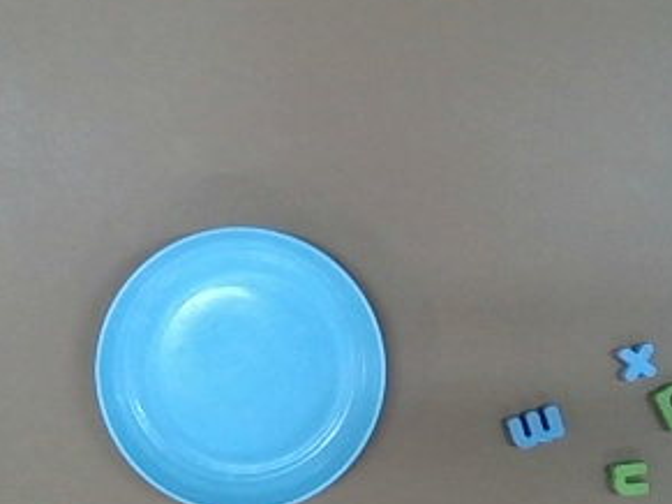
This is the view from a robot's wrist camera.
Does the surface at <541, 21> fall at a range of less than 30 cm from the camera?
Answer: No
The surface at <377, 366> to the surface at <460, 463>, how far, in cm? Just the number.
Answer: 10.2
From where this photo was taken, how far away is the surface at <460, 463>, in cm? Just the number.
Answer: 65.3
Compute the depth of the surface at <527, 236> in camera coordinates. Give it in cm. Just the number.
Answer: 65.3
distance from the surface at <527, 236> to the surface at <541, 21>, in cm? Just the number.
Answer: 15.2
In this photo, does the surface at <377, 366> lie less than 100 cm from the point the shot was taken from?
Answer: Yes
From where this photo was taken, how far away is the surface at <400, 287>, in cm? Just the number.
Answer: 64.6
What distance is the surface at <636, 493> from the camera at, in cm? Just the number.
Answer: 66.0
